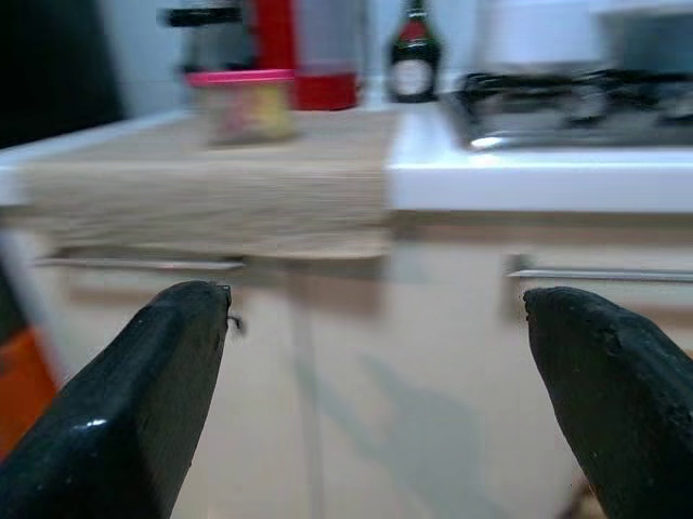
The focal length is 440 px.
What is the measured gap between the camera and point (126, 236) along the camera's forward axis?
14.72 inches

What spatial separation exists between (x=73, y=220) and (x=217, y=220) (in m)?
0.134

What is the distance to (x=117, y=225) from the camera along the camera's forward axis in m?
0.371

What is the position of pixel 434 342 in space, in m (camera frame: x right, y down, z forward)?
(0.086, 0.082, 0.403)

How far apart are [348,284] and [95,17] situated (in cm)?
77.4

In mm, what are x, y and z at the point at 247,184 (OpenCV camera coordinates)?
(-73, -54, 339)

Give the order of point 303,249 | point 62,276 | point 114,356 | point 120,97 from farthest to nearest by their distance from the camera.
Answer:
point 120,97, point 62,276, point 303,249, point 114,356

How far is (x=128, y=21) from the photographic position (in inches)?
33.78

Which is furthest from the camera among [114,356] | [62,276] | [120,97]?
[120,97]

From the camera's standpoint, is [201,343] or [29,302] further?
[29,302]

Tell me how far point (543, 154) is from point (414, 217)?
0.372 feet

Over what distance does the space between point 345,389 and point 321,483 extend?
0.147m

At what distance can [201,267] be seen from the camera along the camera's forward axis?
0.370 meters

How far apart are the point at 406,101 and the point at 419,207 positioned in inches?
18.29

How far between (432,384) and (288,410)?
15.6 cm

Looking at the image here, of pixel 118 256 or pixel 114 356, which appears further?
pixel 118 256

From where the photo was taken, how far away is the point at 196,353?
0.079 metres

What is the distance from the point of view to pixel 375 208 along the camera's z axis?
32.7cm

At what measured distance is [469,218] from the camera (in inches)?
13.74

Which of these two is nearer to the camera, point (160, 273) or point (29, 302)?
point (160, 273)

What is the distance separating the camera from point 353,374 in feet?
1.421

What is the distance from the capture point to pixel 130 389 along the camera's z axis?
0.059 m

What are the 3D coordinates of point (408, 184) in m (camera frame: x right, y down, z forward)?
(0.050, -0.052, 0.328)
